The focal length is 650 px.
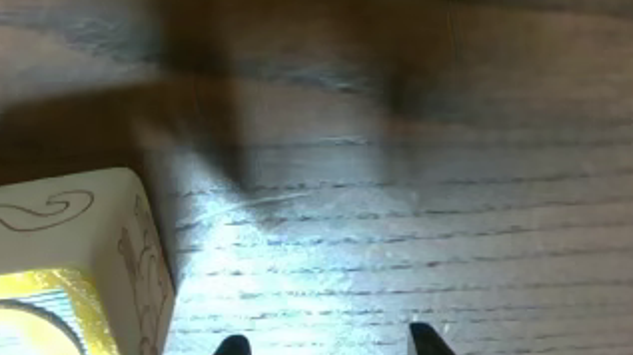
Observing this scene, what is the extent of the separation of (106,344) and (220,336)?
39mm

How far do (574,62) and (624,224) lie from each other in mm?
33

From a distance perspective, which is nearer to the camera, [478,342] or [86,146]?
[86,146]

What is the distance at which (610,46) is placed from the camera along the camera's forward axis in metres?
0.104

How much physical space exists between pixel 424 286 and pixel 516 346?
24mm

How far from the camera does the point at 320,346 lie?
0.418 ft

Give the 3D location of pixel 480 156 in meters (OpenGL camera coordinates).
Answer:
(0.028, 0.004, -0.111)

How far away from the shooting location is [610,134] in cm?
11.1

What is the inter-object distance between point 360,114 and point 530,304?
0.051 m

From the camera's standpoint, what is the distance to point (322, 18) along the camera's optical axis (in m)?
0.101

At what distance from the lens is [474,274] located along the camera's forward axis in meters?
0.122

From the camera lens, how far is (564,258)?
0.121 metres

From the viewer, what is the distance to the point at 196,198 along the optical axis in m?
0.113

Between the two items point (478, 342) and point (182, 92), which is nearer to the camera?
point (182, 92)

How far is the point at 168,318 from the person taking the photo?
0.113m

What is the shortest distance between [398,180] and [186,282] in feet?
0.141

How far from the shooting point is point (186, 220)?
114 millimetres

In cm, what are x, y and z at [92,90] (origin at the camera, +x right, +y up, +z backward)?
(-3.6, 1.4, -10.4)

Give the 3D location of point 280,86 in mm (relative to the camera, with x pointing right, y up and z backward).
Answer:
(-6, 15, -105)

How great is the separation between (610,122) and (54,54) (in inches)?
3.62

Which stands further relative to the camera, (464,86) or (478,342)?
(478,342)
